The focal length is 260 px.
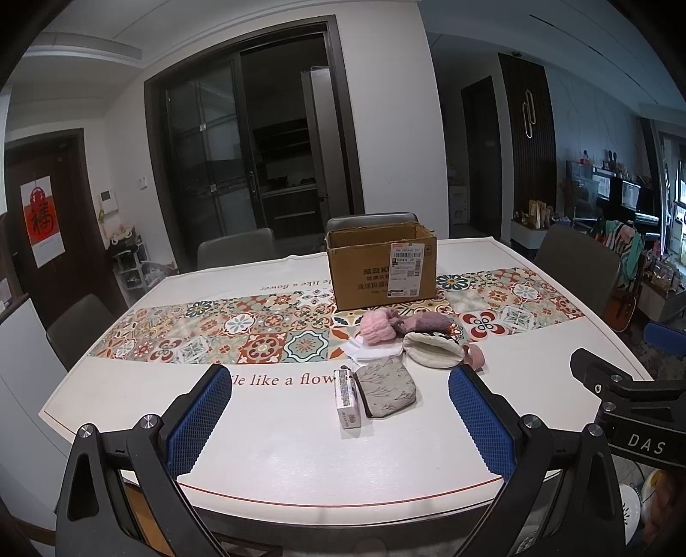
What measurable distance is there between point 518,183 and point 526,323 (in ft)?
8.454

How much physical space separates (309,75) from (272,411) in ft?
6.751

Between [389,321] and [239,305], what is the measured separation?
0.428 meters

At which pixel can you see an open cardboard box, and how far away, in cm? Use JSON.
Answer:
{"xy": [382, 266], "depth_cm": 54.6}

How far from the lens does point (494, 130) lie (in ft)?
7.351

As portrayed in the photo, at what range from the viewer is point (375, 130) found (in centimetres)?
143.3

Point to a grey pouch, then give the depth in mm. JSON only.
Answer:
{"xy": [386, 390], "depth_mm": 362}

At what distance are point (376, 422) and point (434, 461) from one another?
101 mm

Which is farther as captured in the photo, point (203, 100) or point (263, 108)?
point (263, 108)

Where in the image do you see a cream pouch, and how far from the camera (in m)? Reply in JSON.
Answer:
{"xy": [433, 352], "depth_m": 0.407}

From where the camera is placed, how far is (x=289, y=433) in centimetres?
32.8

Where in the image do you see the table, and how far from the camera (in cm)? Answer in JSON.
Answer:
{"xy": [275, 454], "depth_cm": 29.8}

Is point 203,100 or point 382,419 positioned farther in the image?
point 203,100

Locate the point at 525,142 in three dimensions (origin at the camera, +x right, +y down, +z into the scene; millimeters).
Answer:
(1946, -1567, 1912)

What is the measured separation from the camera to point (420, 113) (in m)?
1.354

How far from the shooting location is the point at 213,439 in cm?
31.9

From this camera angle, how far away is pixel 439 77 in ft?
8.845

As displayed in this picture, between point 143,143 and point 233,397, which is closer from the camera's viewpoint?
point 233,397

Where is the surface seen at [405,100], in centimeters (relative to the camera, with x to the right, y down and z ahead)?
(41.6, -121.4, 131.9)

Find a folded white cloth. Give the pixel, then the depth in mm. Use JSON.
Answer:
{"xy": [377, 351], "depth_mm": 437}

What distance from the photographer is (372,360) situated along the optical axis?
1.436 ft

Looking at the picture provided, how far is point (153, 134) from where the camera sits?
139.8cm
